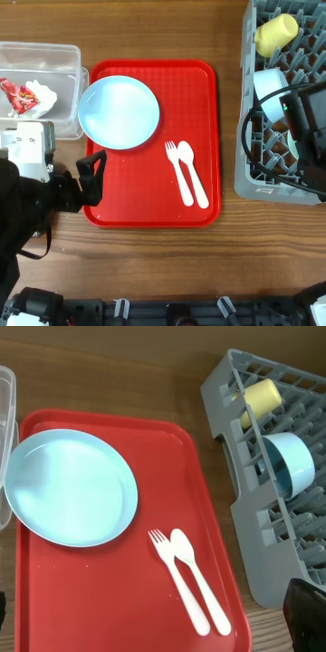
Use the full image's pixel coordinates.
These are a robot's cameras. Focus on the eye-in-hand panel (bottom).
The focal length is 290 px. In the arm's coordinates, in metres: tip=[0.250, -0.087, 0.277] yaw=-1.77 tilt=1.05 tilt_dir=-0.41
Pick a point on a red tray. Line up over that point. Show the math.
Red tray: at (117, 597)
Where the gripper would land: (56, 646)
Offset right in the picture ≈ 0.068 m
Offset up in the picture ≈ 0.060 m
Picture right, in the arm's axes = (cos(yaw), sin(yaw)) = (cos(-1.77), sin(-1.77)) = (-0.198, -0.980)
Picture up, in the arm's axes = (-sin(yaw), cos(yaw)) = (0.980, -0.198)
Move = offset right * picture right + offset up * picture up = 0.068 * (-0.198, -0.980) + 0.060 * (0.980, -0.198) = (0.045, -0.079) m
Target = tip + move = (0.250, -0.087) + (0.045, -0.079) = (0.295, -0.166) m
Distance to move = sqrt(0.045^2 + (-0.079)^2) = 0.091 m
Lined up before moving (within 0.02 m)? 0.091 >= 0.02, so no
